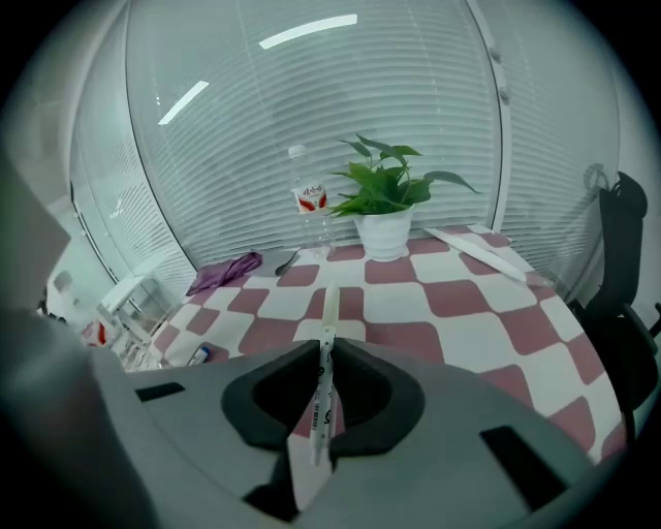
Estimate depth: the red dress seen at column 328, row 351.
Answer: Not visible
